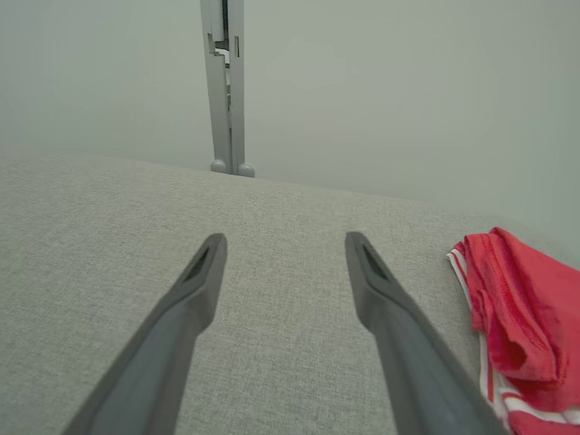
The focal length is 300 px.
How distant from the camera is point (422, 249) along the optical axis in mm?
310

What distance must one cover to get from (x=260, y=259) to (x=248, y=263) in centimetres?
1.2

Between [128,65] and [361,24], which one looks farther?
[128,65]

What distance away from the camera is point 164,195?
34.3 centimetres

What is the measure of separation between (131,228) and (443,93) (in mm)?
572

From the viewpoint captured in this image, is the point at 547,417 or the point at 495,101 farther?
the point at 495,101

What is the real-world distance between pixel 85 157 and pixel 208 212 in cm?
24.8

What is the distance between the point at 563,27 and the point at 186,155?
757 millimetres

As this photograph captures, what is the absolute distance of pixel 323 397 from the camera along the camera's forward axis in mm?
183

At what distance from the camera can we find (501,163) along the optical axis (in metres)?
0.618

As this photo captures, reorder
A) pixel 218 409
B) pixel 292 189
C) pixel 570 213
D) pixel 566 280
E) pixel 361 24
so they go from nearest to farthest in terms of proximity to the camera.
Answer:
pixel 218 409 < pixel 566 280 < pixel 292 189 < pixel 361 24 < pixel 570 213

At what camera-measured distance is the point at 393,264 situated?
285 mm

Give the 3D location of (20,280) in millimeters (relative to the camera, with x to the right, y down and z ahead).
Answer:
(-216, 51, 224)

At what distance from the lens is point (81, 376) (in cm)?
17.5

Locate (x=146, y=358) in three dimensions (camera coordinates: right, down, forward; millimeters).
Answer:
(-30, 29, 60)

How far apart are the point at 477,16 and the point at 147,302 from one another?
2.057 ft

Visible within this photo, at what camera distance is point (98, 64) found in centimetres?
62.9

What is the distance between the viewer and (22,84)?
68.5 cm

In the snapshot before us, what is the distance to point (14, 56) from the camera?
2.118ft

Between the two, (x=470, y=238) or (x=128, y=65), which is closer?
(x=470, y=238)

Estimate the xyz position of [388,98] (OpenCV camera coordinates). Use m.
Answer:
(0.190, -0.228, 0.581)

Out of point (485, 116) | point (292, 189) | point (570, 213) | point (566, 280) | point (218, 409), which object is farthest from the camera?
point (570, 213)

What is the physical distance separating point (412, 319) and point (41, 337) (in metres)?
0.237
